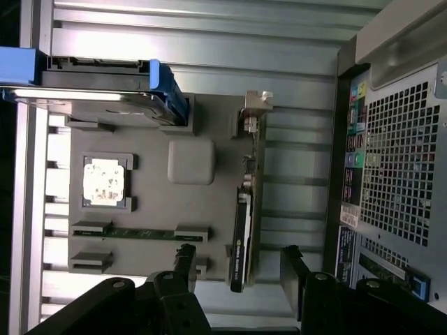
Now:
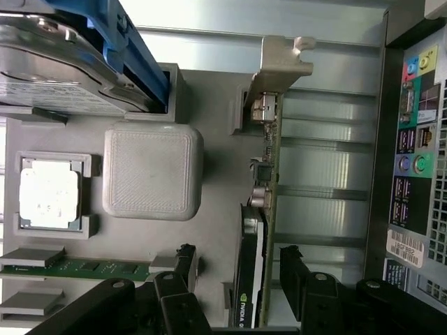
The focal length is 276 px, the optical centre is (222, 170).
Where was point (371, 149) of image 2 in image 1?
[329, 149]
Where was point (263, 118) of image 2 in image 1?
[249, 130]
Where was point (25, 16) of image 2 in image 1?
[139, 93]
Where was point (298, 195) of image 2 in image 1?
[279, 182]
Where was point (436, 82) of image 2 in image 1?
[365, 105]
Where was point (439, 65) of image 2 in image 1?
[367, 94]
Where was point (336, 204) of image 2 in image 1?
[306, 189]
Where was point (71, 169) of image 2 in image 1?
[119, 165]
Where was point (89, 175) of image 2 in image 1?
[131, 169]
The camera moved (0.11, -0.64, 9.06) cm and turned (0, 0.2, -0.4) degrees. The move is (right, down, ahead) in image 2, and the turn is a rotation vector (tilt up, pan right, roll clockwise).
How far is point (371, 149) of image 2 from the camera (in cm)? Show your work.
Same point in image 1: (329, 149)
Lens distortion: small
Without the rotation = (329, 149) rotated by (0, -0.2, 0.4) degrees = (328, 150)
Parallax in x = 328 - 371 = -43 px
Pixels from centre = 328 - 222 = 106 px
Depth = (focal length · move right - pixels from centre · move ahead) / parallax = (276 · 0.11 - 106 · 9.06) / (-43) = (30.36 - 960.36) / (-43) = -930 / (-43) = 21.6 cm
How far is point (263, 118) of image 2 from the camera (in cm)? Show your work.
Same point in image 1: (249, 130)
Lens distortion: small
Without the rotation = (249, 130) rotated by (0, -0.2, 0.4) degrees = (248, 130)
Parallax in x = 248 - 263 = -15 px
Pixels from centre = 248 - 222 = 26 px
Depth = (focal length · move right - pixels from centre · move ahead) / parallax = (276 · 0.11 - 26 · 9.06) / (-15) = (30.36 - 235.56) / (-15) = -205.2 / (-15) = 13.7 cm
